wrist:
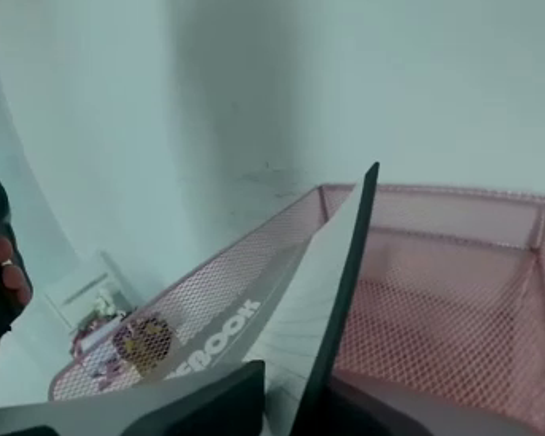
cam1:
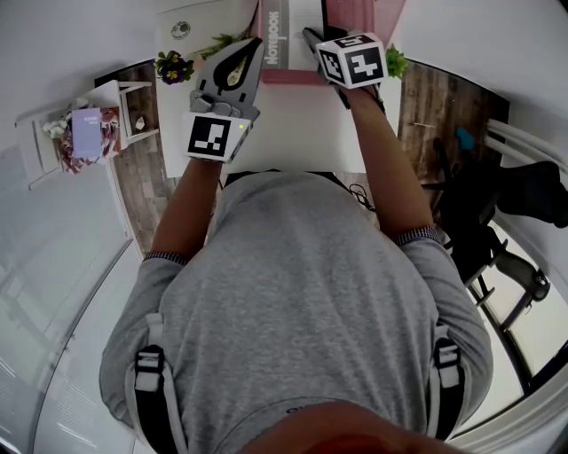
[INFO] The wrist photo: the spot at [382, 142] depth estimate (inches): 8.5
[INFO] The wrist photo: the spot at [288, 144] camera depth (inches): 10.8
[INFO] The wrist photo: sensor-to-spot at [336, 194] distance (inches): 10.5
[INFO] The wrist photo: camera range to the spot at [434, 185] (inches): 8.0
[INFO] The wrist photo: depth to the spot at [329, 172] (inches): 10.3
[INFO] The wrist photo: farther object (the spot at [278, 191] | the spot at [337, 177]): spot at [278, 191]
